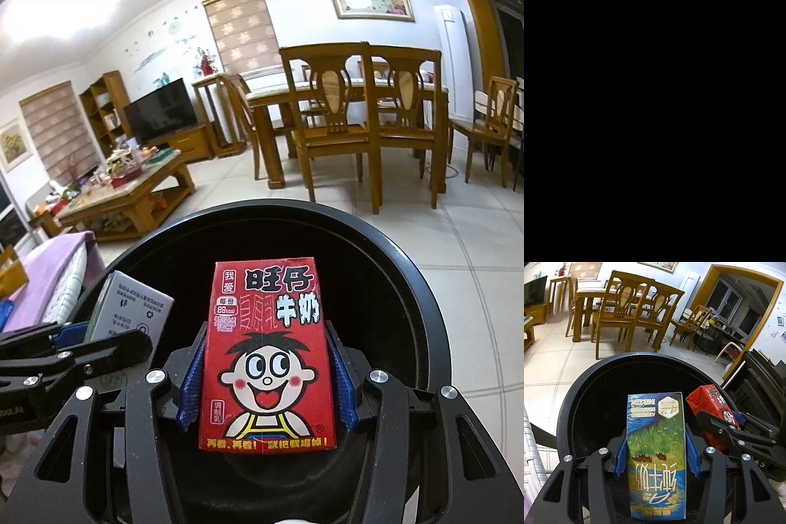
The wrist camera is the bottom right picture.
The 3D distance between the round black trash bin near (583, 391) and the blue milk carton near (657, 443) comes to 0.106 m.
The depth of the blue milk carton near (657, 443) is 0.089 m.
From the look of it, the round black trash bin near (583, 391) is 0.133 m from the camera.
The camera depth at the point at (681, 417) is 0.095 m.
